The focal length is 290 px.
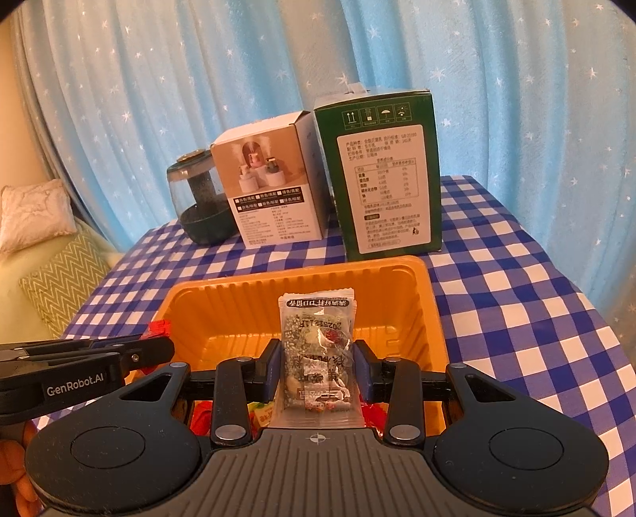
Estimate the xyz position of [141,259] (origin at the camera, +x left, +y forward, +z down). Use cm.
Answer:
(38.3, 56.9, -3.6)

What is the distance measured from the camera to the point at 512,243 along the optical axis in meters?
0.345

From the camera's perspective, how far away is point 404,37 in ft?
1.366

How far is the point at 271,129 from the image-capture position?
1.196 feet

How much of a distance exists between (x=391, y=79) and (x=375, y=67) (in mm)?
44

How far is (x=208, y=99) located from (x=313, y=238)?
514mm

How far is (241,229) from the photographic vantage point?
0.472 meters

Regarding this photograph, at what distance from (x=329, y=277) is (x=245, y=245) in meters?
0.260

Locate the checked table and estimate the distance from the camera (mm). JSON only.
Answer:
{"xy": [517, 302], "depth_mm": 269}

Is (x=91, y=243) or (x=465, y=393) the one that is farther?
(x=91, y=243)

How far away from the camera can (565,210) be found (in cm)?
51.6

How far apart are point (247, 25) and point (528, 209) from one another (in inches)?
31.71

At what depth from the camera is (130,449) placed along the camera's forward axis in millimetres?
44

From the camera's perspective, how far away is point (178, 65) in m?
0.582

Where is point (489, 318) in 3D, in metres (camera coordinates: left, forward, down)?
(-0.177, 0.266, 0.044)

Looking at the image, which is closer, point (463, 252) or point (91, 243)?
point (463, 252)

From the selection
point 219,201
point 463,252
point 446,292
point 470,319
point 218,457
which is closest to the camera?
point 218,457

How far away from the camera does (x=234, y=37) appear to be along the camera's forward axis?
1.674 ft
